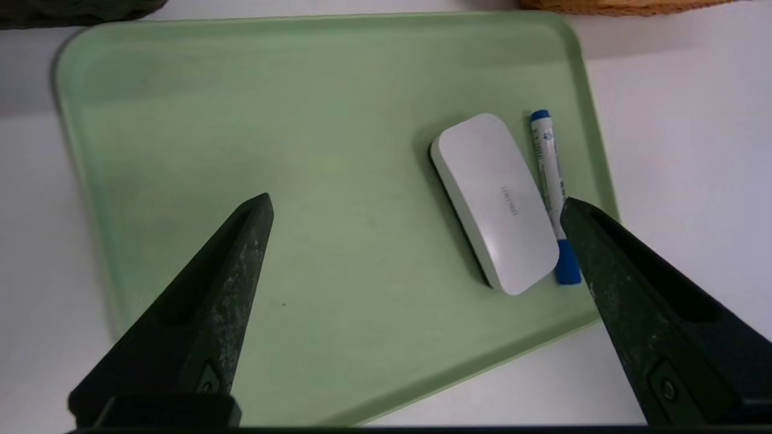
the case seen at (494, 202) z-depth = 0.271 m
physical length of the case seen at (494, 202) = 0.129 m
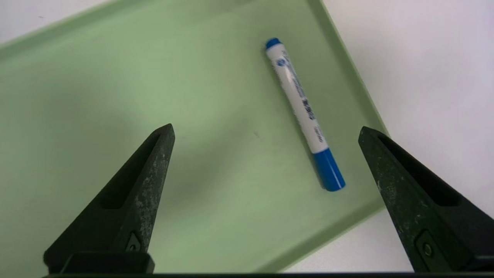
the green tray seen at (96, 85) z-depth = 0.210 m
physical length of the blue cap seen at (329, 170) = 0.038 m
